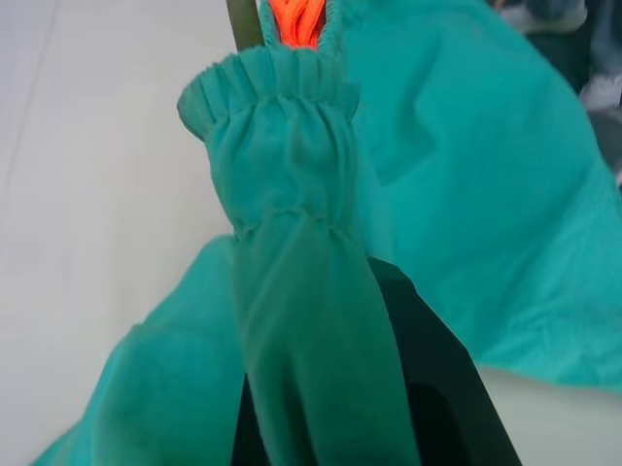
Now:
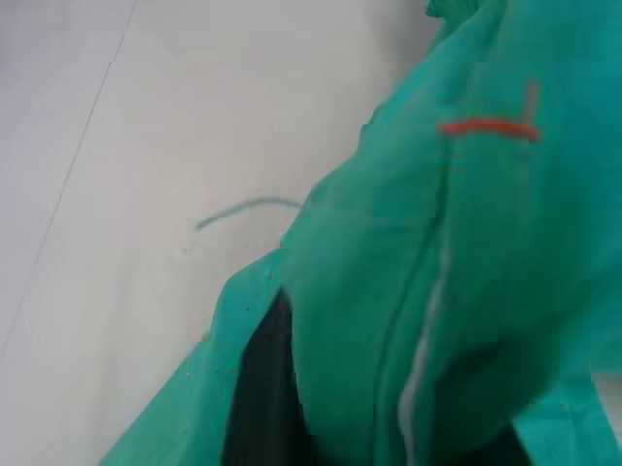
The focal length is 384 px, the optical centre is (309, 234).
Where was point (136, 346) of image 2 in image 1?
[87, 290]
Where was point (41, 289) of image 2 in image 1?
[3, 251]
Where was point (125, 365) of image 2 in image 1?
[79, 305]
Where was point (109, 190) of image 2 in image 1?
[57, 162]
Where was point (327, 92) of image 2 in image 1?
hidden
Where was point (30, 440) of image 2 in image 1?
[6, 368]
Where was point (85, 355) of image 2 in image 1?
[45, 301]
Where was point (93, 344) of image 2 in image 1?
[51, 291]
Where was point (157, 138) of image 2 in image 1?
[98, 111]
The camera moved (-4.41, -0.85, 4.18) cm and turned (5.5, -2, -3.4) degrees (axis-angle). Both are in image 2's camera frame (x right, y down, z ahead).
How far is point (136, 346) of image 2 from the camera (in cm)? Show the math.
Match in image 1: (87, 290)
Lens distortion: small
Corrected for the turn = (87, 290) rotated by (-5.5, 2, 3.4) degrees = (97, 314)
Shift in x = 97 − 136 = -39 px
Pixels from centre = 97 − 309 = -212 px
Depth = (focal length × move right − pixels from centre × move ahead) ÷ shift = (384 × (-4.41) − (-212) × 4.18) ÷ (-39) = (-1693.44 − (-886.16)) ÷ (-39) = -807.28 ÷ (-39) = 20.7 cm
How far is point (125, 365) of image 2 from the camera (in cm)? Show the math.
Match in image 1: (79, 305)
Lens distortion: small
Corrected for the turn = (79, 305) rotated by (-5.5, 2, 3.4) degrees = (87, 329)
Shift in x = 87 − 125 = -38 px
Pixels from centre = 87 − 309 = -222 px
Depth = (focal length × move right − pixels from centre × move ahead) ÷ shift = (384 × (-4.41) − (-222) × 4.18) ÷ (-38) = (-1693.44 − (-927.96)) ÷ (-38) = -765.48 ÷ (-38) = 20.1 cm
